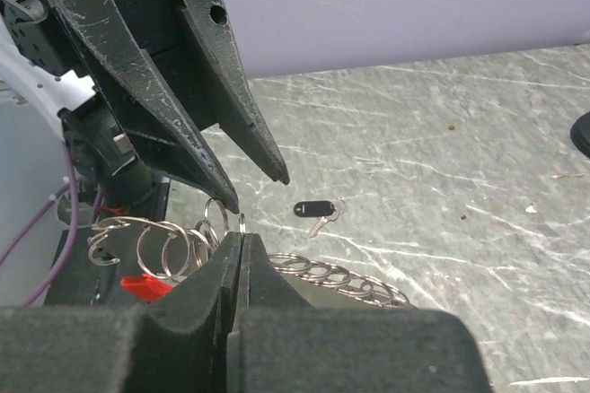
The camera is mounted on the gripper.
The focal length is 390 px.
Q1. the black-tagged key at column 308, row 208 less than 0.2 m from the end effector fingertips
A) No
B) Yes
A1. A) No

